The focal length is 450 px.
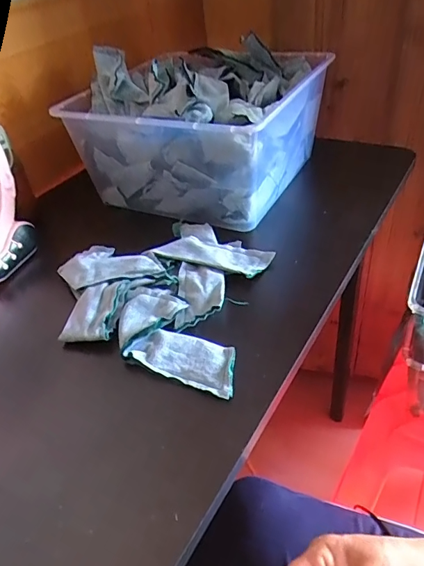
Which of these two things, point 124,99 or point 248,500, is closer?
point 248,500

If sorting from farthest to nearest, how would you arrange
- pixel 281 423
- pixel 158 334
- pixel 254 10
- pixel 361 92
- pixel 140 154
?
1. pixel 281 423
2. pixel 361 92
3. pixel 254 10
4. pixel 140 154
5. pixel 158 334

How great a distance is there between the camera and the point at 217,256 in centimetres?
50.4

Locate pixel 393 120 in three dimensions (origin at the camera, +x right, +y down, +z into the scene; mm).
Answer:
(397, -356, 979)

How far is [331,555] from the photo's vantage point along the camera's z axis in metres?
0.274

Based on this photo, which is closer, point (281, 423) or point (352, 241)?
point (352, 241)

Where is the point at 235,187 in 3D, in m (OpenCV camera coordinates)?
(0.027, -0.112, 0.524)

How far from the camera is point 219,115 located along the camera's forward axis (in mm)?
564

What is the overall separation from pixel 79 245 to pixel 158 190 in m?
0.156

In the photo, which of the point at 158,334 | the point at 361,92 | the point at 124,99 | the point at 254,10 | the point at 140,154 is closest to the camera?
the point at 158,334

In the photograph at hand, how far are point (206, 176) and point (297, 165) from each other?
18.5 cm

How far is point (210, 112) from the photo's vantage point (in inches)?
21.23

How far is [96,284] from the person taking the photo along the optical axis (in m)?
0.481

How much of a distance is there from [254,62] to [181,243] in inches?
12.42

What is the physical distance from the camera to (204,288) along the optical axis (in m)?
0.470

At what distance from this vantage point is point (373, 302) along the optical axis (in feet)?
3.378

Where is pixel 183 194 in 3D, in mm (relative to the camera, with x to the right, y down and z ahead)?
(-36, -113, 569)

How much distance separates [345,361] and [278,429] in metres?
0.248

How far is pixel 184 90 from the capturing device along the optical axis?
1.670 feet

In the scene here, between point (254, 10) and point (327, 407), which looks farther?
point (327, 407)

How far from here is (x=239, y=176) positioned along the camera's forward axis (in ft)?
1.691

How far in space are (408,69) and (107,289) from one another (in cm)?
62.8

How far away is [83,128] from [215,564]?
0.506 meters
